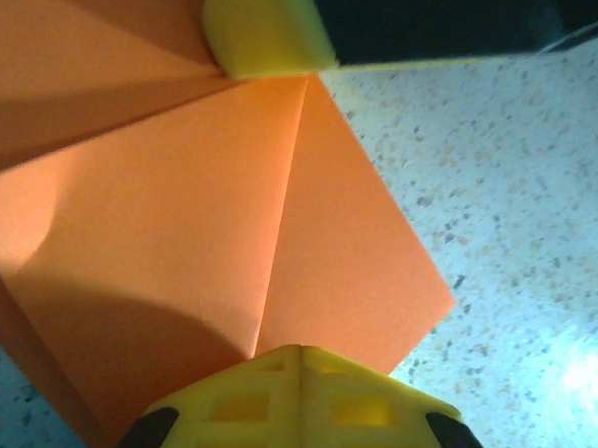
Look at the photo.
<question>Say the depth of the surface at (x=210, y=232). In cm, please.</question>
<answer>About 9.2 cm</answer>
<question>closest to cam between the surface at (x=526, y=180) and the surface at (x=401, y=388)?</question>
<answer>The surface at (x=401, y=388)</answer>
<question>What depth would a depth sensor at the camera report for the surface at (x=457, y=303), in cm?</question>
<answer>About 12.5 cm</answer>
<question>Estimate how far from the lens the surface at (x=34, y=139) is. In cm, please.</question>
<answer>About 7.9 cm</answer>
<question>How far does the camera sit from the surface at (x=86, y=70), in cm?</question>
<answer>About 8.4 cm</answer>
